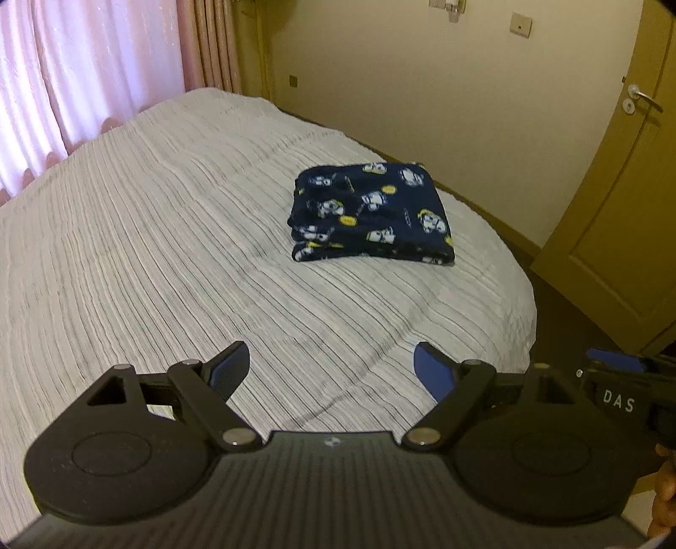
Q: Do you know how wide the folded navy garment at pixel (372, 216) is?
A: Maybe 12.4 inches.
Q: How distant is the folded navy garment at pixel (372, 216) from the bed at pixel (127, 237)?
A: ~21.9 inches
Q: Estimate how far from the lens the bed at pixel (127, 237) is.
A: The bed at pixel (127, 237) sits about 24.8 inches away.
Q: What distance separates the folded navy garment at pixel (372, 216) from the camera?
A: About 23.6 inches from the camera.
